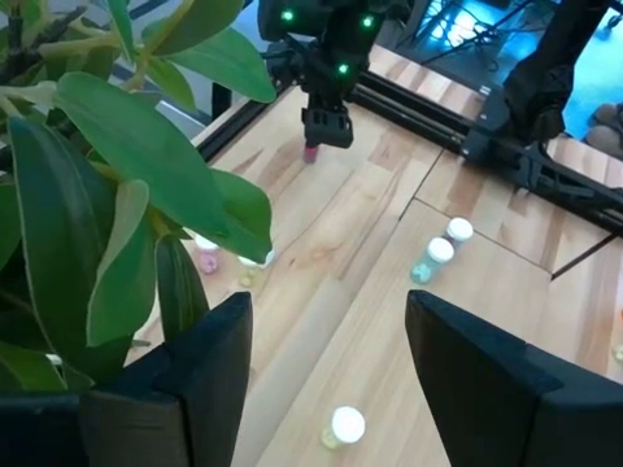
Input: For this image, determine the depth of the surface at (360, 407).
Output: 402 mm.
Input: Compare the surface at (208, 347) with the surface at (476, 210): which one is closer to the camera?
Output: The surface at (208, 347).
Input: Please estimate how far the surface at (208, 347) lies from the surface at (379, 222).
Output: 532 mm.
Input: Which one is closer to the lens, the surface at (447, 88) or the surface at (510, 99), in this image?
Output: The surface at (510, 99).
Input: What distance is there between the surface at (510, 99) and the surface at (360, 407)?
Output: 493 mm.
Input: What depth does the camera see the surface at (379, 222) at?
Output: 592 mm.
